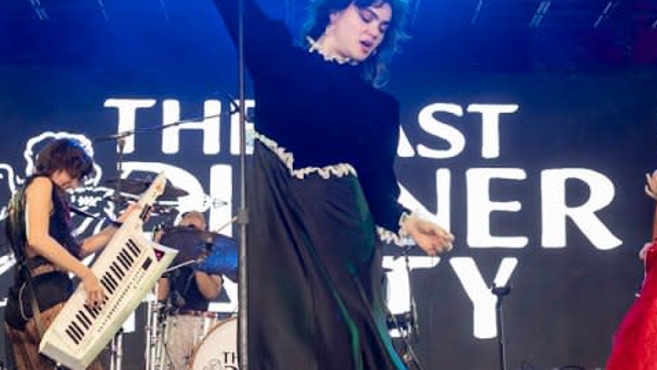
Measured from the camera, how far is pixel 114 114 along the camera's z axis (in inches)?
524

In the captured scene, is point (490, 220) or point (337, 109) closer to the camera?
point (337, 109)

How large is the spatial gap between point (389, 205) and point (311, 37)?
2.09ft

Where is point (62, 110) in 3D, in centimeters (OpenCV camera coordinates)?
(-274, -76, 1331)

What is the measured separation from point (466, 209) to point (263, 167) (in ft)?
30.3

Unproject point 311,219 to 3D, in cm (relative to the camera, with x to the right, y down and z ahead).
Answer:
(-5, 11, 407)

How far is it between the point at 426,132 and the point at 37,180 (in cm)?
707

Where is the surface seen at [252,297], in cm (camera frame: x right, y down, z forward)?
(-24, 35, 396)

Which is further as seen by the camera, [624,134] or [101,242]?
[624,134]

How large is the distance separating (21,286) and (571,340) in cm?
758

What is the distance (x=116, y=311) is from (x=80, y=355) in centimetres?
30

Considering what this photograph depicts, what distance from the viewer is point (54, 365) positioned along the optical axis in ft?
22.2

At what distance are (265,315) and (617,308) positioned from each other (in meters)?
9.65

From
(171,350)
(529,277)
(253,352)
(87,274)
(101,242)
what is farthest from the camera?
(529,277)

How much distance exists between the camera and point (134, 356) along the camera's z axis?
502 inches

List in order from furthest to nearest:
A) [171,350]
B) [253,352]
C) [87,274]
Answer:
[171,350], [87,274], [253,352]

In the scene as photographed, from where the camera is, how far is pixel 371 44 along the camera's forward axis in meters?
4.29

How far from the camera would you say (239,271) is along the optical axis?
377 cm

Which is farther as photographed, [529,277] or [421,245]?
[529,277]

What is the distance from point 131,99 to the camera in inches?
525

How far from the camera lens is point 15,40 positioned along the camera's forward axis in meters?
14.0

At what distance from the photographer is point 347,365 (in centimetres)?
395

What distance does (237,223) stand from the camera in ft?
12.3
